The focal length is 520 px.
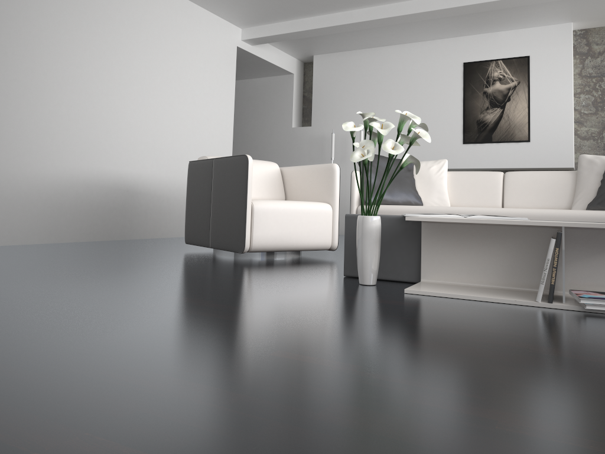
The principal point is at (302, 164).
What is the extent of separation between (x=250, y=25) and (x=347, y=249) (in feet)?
14.0

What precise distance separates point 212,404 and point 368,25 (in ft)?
17.3

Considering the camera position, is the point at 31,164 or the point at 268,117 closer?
the point at 31,164

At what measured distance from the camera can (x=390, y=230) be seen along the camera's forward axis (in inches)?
99.4

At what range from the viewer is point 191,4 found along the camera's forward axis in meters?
5.57

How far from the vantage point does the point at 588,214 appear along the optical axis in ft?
11.4

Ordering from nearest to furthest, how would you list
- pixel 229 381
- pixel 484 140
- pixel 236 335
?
pixel 229 381 < pixel 236 335 < pixel 484 140

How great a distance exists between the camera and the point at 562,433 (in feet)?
2.66

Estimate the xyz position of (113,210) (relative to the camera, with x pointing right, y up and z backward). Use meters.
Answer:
(-1.68, -0.41, -4.61)

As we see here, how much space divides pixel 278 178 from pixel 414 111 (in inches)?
122

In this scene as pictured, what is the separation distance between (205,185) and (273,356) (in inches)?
99.4

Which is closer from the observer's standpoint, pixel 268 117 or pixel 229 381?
pixel 229 381

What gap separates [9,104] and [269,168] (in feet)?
6.40

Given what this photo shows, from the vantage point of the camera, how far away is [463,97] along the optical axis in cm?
632

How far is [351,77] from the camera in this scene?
7.07 metres

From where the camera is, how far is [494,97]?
6.14m

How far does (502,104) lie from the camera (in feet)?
20.0

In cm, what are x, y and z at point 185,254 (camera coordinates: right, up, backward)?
(-79, -61, -352)

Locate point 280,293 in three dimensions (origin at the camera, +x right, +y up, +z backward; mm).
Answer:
(-87, -507, -2045)

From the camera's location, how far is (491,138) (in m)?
6.12

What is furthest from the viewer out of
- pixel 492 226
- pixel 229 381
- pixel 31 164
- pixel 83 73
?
pixel 83 73

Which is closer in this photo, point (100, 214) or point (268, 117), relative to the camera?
point (100, 214)

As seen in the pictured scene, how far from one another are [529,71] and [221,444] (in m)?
6.09
